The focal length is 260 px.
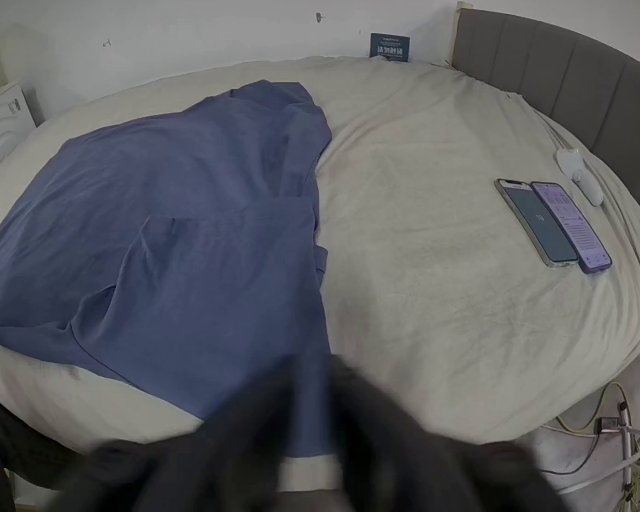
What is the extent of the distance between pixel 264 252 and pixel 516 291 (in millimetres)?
228

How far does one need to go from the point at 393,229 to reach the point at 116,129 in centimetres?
57.9

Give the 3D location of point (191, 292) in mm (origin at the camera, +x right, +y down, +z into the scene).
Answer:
(-101, 29, 188)

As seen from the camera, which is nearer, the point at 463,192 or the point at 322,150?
the point at 463,192

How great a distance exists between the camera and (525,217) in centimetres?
25.4

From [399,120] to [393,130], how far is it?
0.134 feet

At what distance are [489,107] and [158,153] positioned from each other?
683 millimetres

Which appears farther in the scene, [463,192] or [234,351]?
[463,192]

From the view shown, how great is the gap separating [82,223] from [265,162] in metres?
0.253

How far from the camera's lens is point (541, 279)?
203 mm

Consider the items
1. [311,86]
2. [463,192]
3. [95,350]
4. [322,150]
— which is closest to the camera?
[95,350]

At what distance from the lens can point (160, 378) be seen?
145 millimetres

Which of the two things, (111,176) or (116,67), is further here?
(116,67)

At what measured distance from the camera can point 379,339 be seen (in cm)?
17.5

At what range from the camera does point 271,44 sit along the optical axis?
0.837 m

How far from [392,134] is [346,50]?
0.870m

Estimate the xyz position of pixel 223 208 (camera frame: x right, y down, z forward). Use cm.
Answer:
(-9.9, -4.8, 25.2)

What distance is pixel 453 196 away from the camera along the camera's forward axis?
0.276 metres

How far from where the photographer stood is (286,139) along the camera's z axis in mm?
319

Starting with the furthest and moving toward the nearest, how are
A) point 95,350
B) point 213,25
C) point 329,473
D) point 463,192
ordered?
point 213,25 > point 463,192 > point 95,350 > point 329,473

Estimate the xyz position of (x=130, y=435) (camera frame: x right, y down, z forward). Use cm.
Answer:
(-13.1, 12.8, 12.3)

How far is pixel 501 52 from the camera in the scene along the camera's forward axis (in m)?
0.527

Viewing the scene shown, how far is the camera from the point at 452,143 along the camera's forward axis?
1.148 feet
